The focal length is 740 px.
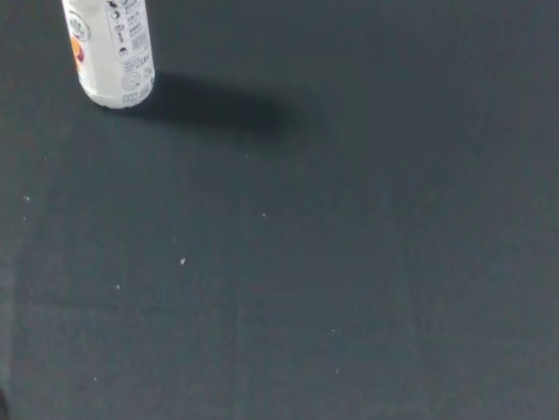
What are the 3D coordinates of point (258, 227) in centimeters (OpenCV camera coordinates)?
(-1.3, 1.1, 45.8)

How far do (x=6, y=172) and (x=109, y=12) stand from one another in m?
0.121

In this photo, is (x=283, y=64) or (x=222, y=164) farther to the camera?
(x=283, y=64)

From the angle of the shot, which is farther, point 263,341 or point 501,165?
point 501,165

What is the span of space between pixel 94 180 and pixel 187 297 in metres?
0.109

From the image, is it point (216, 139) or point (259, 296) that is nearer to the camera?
point (259, 296)

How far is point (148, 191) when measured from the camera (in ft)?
1.549

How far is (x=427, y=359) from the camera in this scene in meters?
0.408

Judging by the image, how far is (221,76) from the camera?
1.796 ft

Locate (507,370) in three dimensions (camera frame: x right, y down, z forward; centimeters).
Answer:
(12.4, 8.7, 40.7)

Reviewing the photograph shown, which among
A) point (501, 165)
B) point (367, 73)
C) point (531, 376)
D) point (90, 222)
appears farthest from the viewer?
point (367, 73)

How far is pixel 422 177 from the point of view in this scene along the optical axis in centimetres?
49.4

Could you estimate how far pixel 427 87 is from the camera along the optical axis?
1.810 feet

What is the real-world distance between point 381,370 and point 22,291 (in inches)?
8.08

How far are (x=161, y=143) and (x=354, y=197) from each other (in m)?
0.134

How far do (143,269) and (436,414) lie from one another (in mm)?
182

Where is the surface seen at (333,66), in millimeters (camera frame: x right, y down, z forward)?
(41, -108, 562)

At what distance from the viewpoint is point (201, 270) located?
17.17 inches

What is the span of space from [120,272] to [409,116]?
23.4cm

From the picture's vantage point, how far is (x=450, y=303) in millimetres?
432

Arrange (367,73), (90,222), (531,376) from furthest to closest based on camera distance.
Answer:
1. (367,73)
2. (90,222)
3. (531,376)

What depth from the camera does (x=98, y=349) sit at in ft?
1.311

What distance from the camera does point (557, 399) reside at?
15.70 inches
